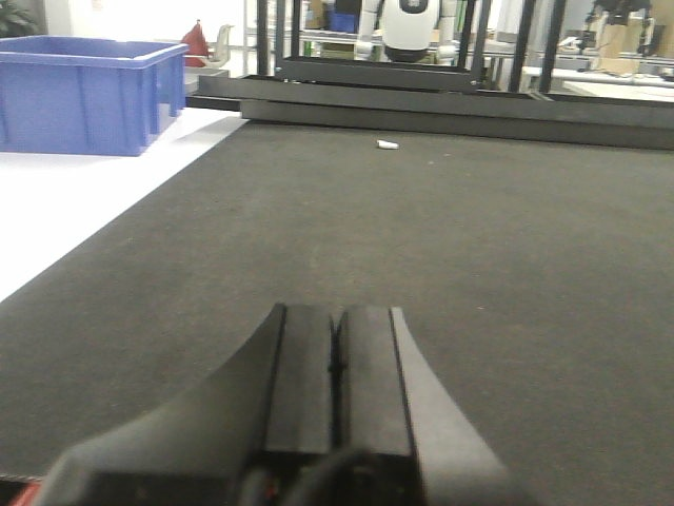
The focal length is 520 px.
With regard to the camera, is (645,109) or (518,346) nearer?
(518,346)

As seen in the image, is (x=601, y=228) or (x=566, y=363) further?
(x=601, y=228)

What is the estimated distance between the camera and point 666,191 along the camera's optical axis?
77.2 centimetres

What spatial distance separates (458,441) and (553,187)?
0.75 meters

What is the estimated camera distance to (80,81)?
84.1 centimetres

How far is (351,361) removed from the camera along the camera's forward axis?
96 millimetres

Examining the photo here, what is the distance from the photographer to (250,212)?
0.59 metres

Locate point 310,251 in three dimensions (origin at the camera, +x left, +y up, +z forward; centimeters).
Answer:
(1.4, -2.1, 50.2)

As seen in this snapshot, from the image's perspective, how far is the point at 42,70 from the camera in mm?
827

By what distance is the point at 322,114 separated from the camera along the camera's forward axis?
1043 millimetres

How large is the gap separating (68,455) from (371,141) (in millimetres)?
908

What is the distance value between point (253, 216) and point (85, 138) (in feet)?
1.50

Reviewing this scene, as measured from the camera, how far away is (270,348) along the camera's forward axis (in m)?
0.10

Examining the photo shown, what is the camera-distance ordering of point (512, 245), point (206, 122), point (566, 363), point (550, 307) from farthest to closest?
point (206, 122), point (512, 245), point (550, 307), point (566, 363)

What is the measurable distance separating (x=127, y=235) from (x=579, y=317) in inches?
16.33

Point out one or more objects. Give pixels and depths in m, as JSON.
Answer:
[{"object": "blue crate", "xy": [85, 90], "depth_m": 0.847}, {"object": "small white scrap", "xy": [388, 146], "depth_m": 0.905}]

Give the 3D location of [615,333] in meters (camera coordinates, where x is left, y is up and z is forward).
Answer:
(-0.219, -0.078, 0.395)

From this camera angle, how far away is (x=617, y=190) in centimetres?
75.5
